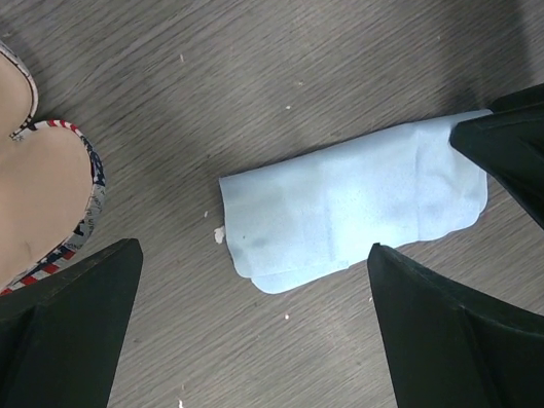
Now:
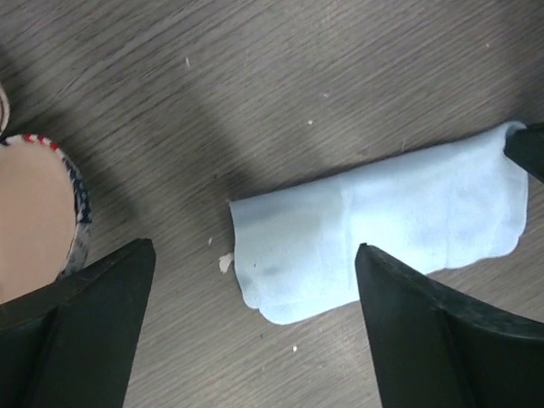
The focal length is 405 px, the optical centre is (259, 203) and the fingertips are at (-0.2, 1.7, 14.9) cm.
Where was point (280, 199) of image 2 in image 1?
[264, 176]
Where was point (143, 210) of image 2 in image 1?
[147, 186]
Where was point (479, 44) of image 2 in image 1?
[431, 37]
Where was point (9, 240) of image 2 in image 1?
[36, 209]
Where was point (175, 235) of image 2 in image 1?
[175, 209]
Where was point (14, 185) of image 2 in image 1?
[41, 163]
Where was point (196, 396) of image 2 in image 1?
[198, 362]
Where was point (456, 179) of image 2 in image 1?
[420, 156]
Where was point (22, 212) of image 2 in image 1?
[47, 184]
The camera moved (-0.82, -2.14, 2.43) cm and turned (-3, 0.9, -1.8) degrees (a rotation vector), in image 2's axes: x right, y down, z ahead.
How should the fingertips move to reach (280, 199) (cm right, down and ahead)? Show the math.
In image 1: (264, 176)
Lens distortion: small
With the camera's turn undone = (264, 176) rotated by (3, -0.9, 1.8) degrees = (259, 155)
Shift in y = 155 − 199 = -44 px
Pixels from centre = 155 − 203 = -48 px
Depth = (focal length × move down − pixels from centre × move ahead) ÷ shift = (405 × (-2.14) − (-48) × 2.43) ÷ (-44) = (-866.7 − (-116.64)) ÷ (-44) = -750.06 ÷ (-44) = 17.0 cm
Right of the camera = (x − centre x) × depth ÷ focal length = (280 − 259) × 17.0 ÷ 405 = 0.9 cm
Down from the camera = (y − centre y) × depth ÷ focal length = (199 − 203) × 17.0 ÷ 405 = -0.2 cm
From the fingertips = (right, down, depth) − fingertips = (0.9, -0.2, 17.0) − (-0.2, 1.7, 14.9) = (1.1, -1.9, 2.1) cm
Between the fingers? no
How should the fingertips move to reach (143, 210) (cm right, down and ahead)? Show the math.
In image 1: (147, 186)
Lens distortion: small
With the camera's turn undone = (147, 186) rotated by (3, -0.9, 1.8) degrees = (141, 161)
Shift in y = 161 − 210 = -49 px
Pixels from centre = 161 − 203 = -42 px
Depth = (focal length × move down − pixels from centre × move ahead) ÷ shift = (405 × (-2.14) − (-42) × 2.43) ÷ (-49) = (-866.7 − (-102.06)) ÷ (-49) = -764.64 ÷ (-49) = 15.6 cm
Right of the camera = (x − centre x) × depth ÷ focal length = (143 − 259) × 15.6 ÷ 405 = -4.5 cm
Down from the camera = (y − centre y) × depth ÷ focal length = (210 − 203) × 15.6 ÷ 405 = 0.3 cm
From the fingertips = (right, down, depth) − fingertips = (-4.5, 0.3, 15.6) − (-0.2, 1.7, 14.9) = (-4.3, -1.4, 0.7) cm
Between the fingers? no
